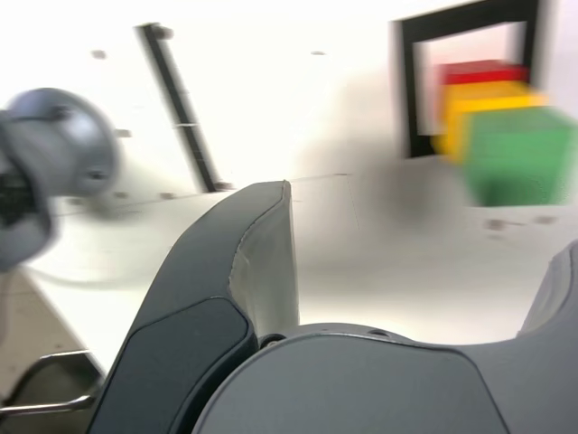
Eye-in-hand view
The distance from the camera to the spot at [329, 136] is 11.7 inches.
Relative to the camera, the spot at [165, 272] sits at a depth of 3.3 inches.
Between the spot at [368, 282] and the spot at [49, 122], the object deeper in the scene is the spot at [368, 282].
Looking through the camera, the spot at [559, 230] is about 12.3 inches away.
